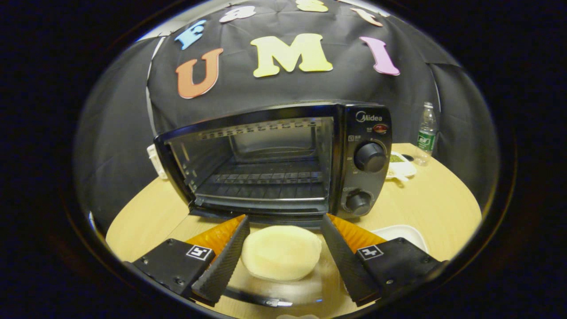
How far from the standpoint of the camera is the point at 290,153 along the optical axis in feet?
1.294

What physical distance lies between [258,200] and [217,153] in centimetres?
18.4

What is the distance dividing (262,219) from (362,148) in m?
0.194

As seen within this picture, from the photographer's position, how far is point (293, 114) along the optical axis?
136mm

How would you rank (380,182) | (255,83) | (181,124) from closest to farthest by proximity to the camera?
1. (380,182)
2. (255,83)
3. (181,124)

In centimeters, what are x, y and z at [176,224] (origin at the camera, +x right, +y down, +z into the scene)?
(-25.5, 16.7, 22.9)

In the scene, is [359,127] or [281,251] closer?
[281,251]

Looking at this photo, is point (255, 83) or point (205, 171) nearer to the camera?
point (205, 171)

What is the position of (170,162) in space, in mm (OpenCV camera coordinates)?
(-196, 1, 186)

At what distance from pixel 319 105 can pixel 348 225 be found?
13.9 cm

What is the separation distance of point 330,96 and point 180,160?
597 mm

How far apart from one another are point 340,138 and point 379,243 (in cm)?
12.9

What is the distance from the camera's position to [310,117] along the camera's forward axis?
0.454 feet

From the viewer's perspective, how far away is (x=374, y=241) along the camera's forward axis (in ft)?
0.252

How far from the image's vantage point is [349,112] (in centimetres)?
13.1

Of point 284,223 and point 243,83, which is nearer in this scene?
point 284,223

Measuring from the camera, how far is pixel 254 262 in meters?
0.096

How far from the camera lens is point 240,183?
0.299 meters

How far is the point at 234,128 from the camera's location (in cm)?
15.0

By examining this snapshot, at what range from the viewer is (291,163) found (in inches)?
14.46

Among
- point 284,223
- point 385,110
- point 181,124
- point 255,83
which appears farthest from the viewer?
point 181,124

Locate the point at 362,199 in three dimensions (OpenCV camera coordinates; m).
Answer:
(0.114, 0.061, 0.176)

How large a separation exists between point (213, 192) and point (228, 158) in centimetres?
16.2
